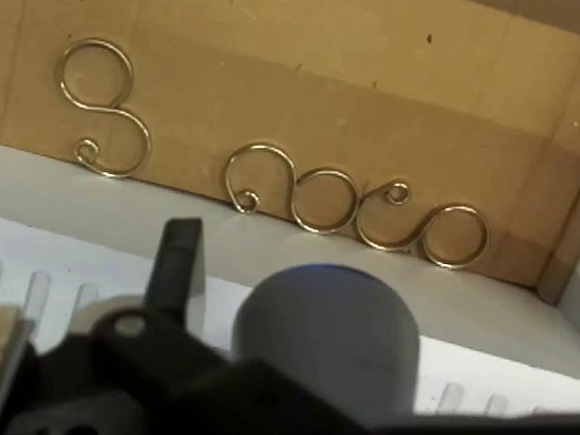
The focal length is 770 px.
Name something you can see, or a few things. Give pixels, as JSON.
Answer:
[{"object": "spout", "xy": [328, 342]}]

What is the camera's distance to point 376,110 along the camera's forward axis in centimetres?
38.3

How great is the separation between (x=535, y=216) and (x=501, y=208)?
0.018 m

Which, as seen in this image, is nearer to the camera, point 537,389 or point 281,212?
point 537,389

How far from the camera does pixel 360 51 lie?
37.4 cm

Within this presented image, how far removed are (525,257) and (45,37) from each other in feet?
0.871

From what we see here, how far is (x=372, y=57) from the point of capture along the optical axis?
375 millimetres

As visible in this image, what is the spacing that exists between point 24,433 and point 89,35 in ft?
0.974

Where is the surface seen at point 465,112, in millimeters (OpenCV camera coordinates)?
(87, -53, 383)

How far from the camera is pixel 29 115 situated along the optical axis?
38.0 centimetres

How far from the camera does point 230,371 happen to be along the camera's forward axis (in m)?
0.098

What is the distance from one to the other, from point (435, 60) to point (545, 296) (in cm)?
13.3

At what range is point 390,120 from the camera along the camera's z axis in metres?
0.384

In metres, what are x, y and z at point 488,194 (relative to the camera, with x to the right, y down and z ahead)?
(0.101, -0.012, 0.396)

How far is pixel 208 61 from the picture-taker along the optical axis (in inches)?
14.79

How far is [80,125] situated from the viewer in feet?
1.258
